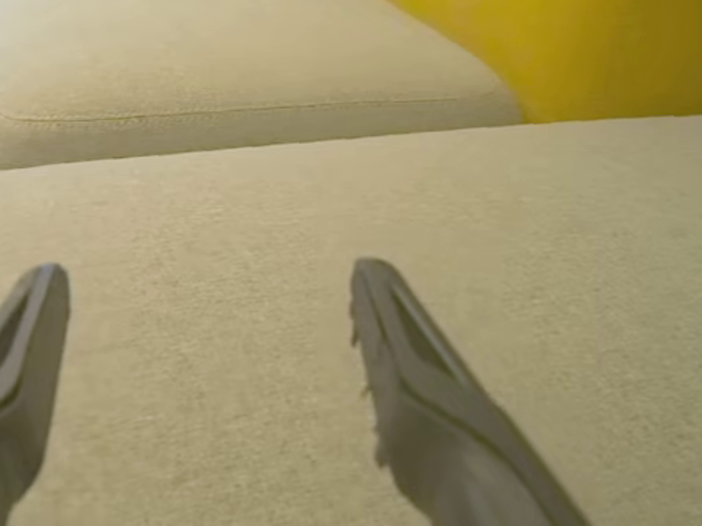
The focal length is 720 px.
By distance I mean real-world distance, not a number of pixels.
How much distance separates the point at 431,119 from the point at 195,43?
24.7 centimetres

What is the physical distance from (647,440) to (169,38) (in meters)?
0.58

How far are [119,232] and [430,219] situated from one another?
0.541 ft

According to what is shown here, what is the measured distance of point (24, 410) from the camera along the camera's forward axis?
0.08m

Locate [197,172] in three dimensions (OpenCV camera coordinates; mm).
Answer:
(-95, -57, 437)

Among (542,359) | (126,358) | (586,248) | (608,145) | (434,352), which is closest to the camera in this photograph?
(434,352)

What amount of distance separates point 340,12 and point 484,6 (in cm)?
16.7

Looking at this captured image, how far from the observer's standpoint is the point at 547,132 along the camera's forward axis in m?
0.55

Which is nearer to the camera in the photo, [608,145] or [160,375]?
[160,375]

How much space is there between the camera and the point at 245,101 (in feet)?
2.13

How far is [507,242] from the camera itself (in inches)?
15.23

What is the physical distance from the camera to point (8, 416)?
7.3 centimetres

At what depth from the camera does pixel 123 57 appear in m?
0.66

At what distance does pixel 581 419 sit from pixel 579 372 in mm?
26

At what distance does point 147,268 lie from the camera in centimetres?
33.0

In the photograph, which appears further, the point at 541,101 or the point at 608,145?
the point at 541,101

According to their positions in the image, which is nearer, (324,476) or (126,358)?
(324,476)

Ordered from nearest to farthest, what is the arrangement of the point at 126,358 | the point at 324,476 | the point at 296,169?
the point at 324,476 → the point at 126,358 → the point at 296,169

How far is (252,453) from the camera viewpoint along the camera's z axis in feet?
0.82

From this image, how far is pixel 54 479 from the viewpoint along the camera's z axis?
0.23 m

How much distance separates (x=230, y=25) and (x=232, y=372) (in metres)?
0.56

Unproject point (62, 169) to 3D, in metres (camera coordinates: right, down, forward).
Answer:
(-0.183, -0.060, 0.433)

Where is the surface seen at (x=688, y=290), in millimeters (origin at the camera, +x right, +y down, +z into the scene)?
(155, 12, 370)
